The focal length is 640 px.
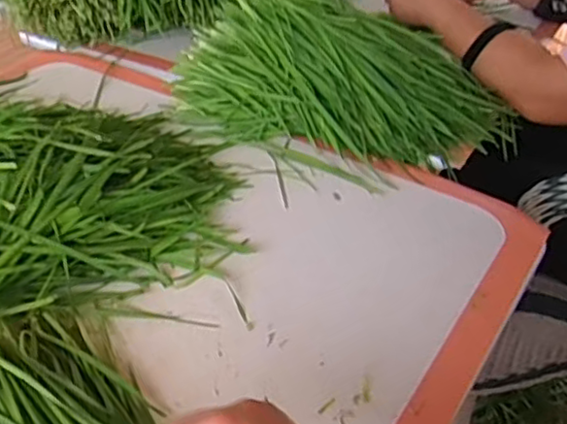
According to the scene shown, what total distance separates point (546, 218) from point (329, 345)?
52.6cm

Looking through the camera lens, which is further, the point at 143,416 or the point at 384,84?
the point at 384,84

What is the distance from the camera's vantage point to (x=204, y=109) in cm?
81.8

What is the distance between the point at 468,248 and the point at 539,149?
1.534ft

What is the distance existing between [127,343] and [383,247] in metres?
0.262

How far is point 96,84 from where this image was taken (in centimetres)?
92.2

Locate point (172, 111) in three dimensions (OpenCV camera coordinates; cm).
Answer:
(-14.4, -13.1, 83.2)

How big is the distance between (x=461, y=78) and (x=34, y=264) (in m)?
0.595

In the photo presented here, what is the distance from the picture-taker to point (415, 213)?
68.5 centimetres

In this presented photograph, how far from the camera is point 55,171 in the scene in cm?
61.5

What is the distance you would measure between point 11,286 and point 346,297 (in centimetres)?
30.1

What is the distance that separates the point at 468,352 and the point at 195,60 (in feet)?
1.615

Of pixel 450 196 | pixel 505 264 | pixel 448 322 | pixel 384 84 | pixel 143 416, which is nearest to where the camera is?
pixel 143 416

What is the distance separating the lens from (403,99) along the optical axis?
0.788 metres

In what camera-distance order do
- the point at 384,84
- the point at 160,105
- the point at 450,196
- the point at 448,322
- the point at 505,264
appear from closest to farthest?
the point at 448,322, the point at 505,264, the point at 450,196, the point at 384,84, the point at 160,105

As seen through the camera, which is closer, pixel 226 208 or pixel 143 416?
pixel 143 416

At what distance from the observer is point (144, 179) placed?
2.200 ft

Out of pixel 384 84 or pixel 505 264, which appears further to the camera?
pixel 384 84

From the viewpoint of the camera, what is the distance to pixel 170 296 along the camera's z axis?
23.23 inches

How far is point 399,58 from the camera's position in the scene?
816 millimetres

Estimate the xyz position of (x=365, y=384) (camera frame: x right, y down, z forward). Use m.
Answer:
(0.066, 0.139, 0.516)

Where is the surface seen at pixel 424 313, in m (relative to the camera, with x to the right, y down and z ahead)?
(0.127, 0.092, 0.577)

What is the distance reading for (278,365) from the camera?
20.94 inches
